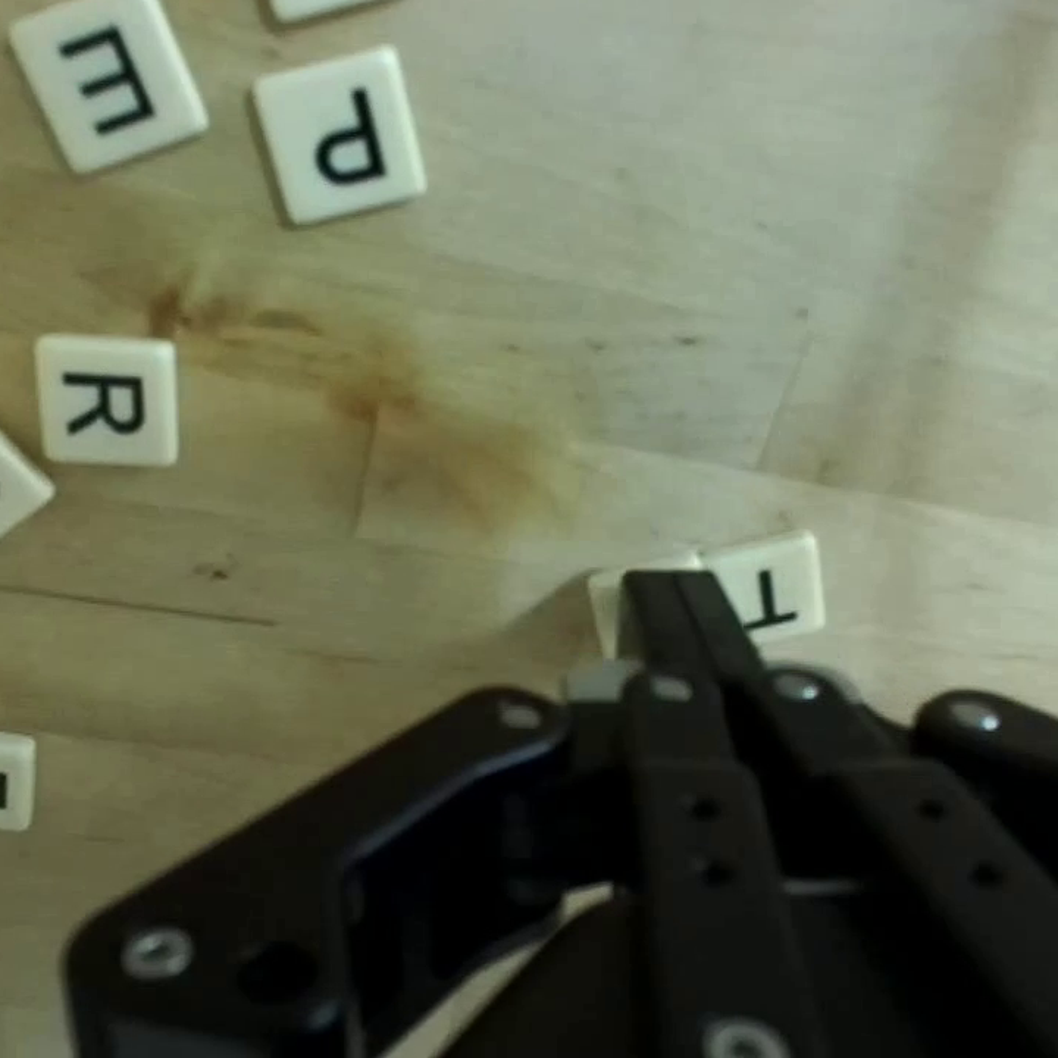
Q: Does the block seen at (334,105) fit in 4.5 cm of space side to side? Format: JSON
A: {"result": true}
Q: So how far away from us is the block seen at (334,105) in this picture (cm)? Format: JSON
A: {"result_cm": 13.8}
